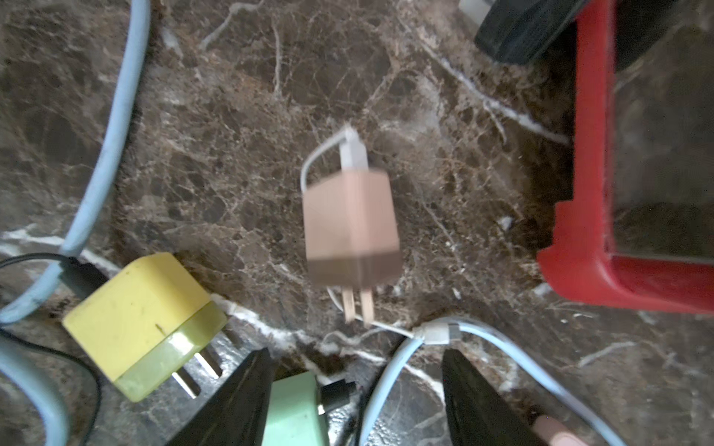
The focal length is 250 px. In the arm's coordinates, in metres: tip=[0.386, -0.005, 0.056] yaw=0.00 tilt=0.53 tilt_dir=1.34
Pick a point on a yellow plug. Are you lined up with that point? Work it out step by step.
Yellow plug: at (142, 324)
Where the gripper would land: (343, 322)
Offset right in the picture ~ -0.085 m
Offset up in the picture ~ 0.012 m
Picture right, in the arm's axes = (cos(yaw), sin(yaw)) = (cos(0.00), sin(0.00)) = (1.000, 0.000)
Picture up, in the arm's axes = (-sin(yaw), cos(yaw)) = (0.000, 1.000)
Move = offset right * picture right + offset up * picture up = -0.085 * (1.000, 0.000) + 0.012 * (0.000, 1.000) = (-0.085, 0.012) m
New position = tip + move = (0.386, -0.005) + (-0.085, 0.012) = (0.301, 0.007) m
Length of the move = sqrt((-0.085)**2 + 0.012**2) = 0.086 m
Lined up (within 0.02 m)? 0.086 >= 0.02, so no
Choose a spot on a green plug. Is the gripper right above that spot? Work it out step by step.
Green plug: at (298, 413)
Where the gripper would land: (343, 322)
Offset right in the picture ~ -0.022 m
Offset up in the picture ~ -0.029 m
Picture right, in the arm's axes = (cos(yaw), sin(yaw)) = (cos(0.00), sin(0.00)) = (1.000, 0.000)
Picture up, in the arm's axes = (-sin(yaw), cos(yaw)) = (0.000, 1.000)
Move = offset right * picture right + offset up * picture up = -0.022 * (1.000, 0.000) + (-0.029) * (0.000, 1.000) = (-0.022, -0.029) m
New position = tip + move = (0.386, -0.005) + (-0.022, -0.029) = (0.364, -0.034) m
Length of the move = sqrt((-0.022)**2 + (-0.029)**2) = 0.036 m
Lined up (within 0.02 m)? 0.036 >= 0.02, so no
